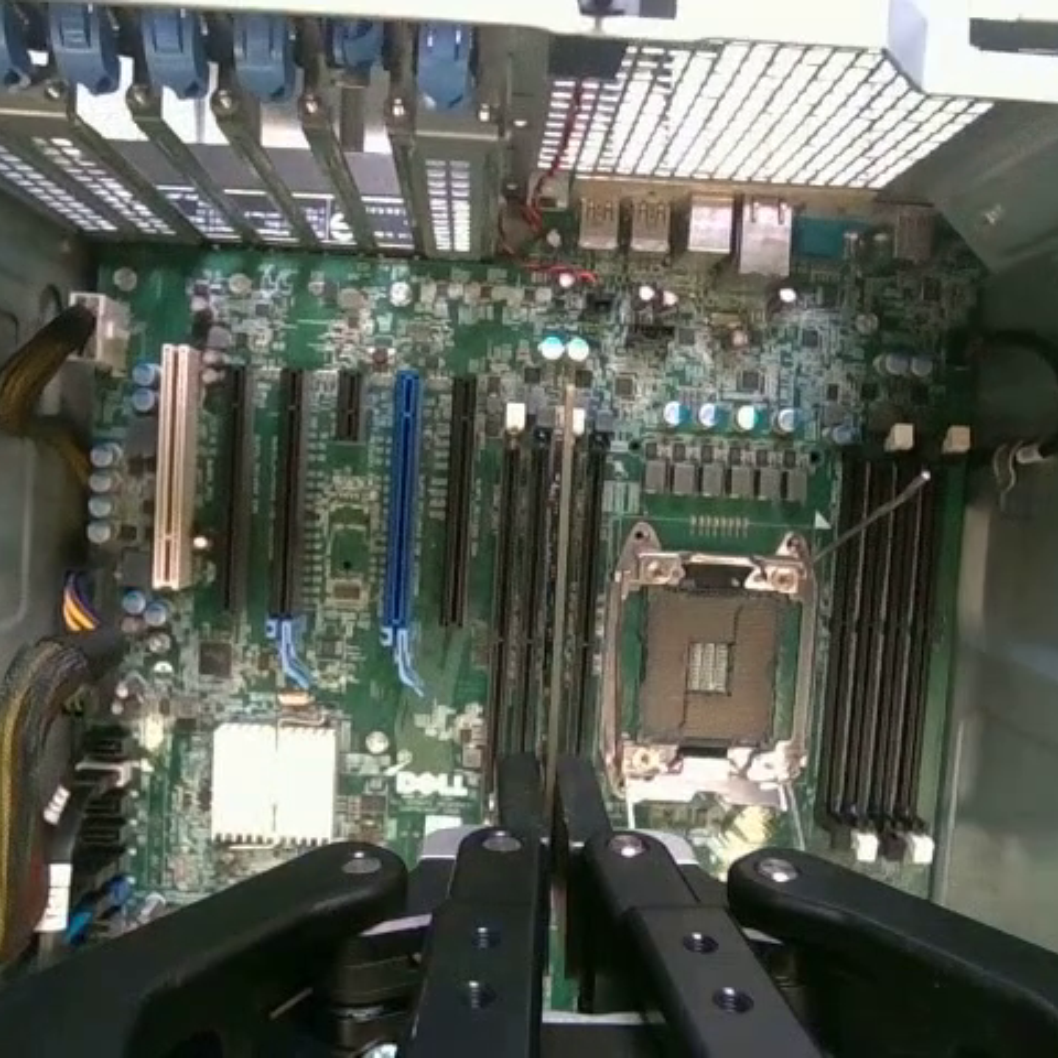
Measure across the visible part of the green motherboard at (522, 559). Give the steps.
Actual span ≈ 31.7 cm
Edge pixels: (91, 564), (955, 554)
Span in pixels = sqrt((955 - 91)^2 + (564 - 554)^2) = 864 px
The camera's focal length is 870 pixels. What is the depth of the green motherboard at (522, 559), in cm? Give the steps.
Depth = focal length * actual span / span in pixels = 870 * 31.7 / 864 = 31.9 cm
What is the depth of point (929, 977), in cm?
8.5
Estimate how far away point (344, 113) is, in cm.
21.3
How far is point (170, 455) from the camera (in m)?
0.300
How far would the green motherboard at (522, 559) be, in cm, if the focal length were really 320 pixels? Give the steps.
Depth = focal length * actual span / span in pixels = 320 * 31.7 / 864 = 11.7 cm
